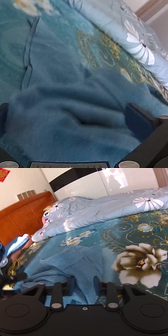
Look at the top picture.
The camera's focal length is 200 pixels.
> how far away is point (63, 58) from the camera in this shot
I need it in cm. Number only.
37.7
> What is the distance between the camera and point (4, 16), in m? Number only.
0.318
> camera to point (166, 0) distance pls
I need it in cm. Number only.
331.4
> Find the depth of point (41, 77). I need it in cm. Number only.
29.6
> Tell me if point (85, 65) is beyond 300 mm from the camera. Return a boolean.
True
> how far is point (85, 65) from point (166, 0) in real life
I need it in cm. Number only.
357.8
